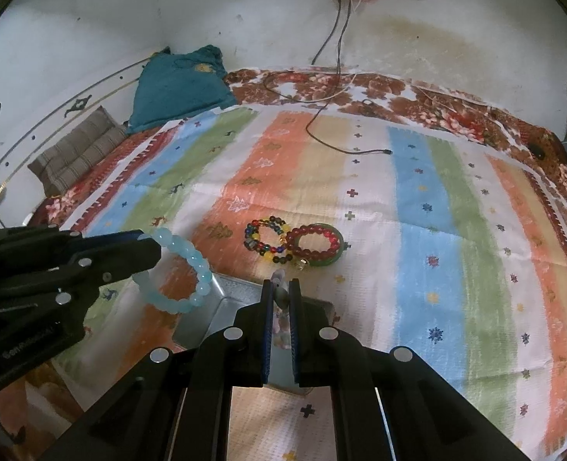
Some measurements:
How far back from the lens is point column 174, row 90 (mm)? about 702 mm
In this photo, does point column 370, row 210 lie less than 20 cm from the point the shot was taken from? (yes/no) no
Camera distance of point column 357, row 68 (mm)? about 772 mm
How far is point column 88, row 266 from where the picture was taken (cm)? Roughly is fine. about 8 cm
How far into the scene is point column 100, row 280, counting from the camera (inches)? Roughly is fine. about 3 in
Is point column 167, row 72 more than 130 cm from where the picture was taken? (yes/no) no
